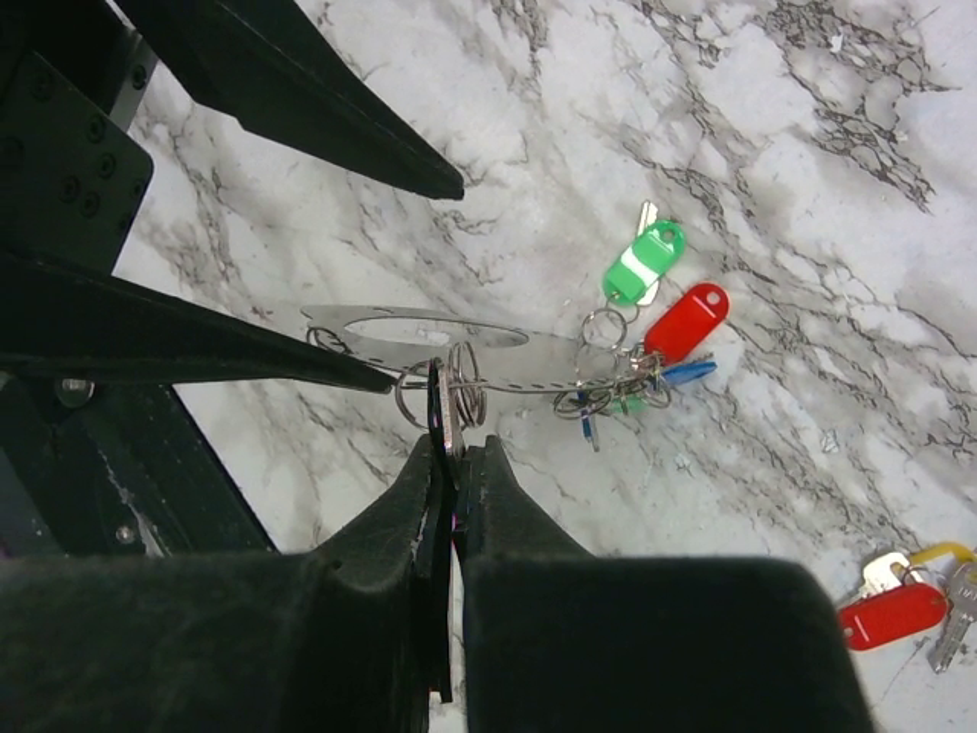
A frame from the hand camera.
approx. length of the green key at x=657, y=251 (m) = 0.050
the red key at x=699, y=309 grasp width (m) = 0.022
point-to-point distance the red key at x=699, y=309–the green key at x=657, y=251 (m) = 0.035
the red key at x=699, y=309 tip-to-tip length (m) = 0.044
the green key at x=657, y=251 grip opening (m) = 0.021
